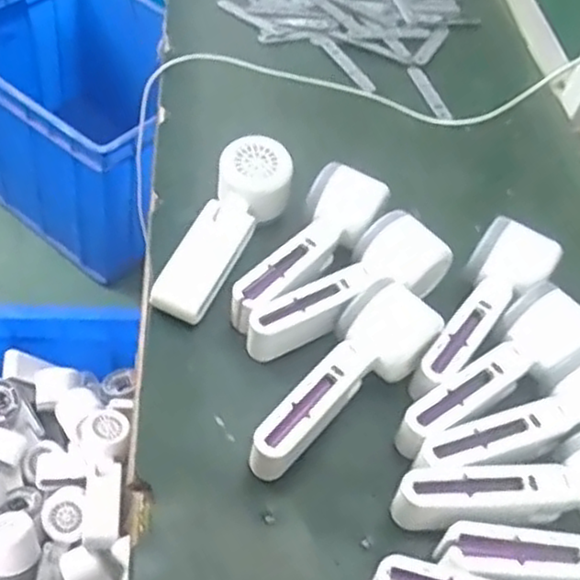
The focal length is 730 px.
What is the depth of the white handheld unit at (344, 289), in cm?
52.5
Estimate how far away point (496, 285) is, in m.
0.492
